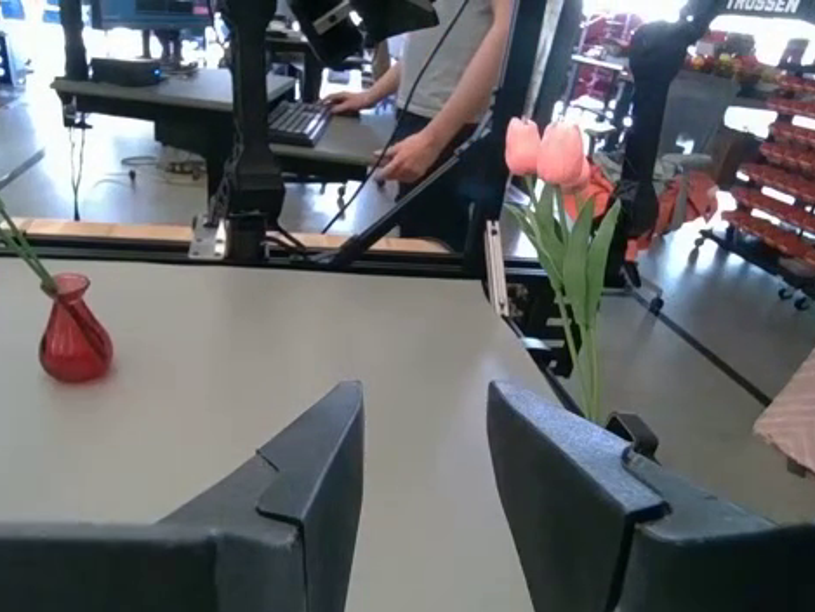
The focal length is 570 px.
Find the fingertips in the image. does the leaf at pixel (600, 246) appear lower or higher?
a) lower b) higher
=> b) higher
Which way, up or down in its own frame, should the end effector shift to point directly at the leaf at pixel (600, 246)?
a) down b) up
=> a) down
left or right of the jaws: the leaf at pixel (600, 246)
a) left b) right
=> b) right
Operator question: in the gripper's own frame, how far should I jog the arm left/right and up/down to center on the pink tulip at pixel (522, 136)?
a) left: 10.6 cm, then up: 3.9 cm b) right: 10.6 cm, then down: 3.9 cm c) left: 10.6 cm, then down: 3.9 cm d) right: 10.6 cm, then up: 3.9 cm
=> d) right: 10.6 cm, then up: 3.9 cm
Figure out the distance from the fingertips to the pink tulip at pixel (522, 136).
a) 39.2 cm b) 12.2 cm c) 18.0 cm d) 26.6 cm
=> a) 39.2 cm
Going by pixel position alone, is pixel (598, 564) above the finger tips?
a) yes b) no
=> b) no
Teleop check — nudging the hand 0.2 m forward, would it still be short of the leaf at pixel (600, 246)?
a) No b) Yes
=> b) Yes
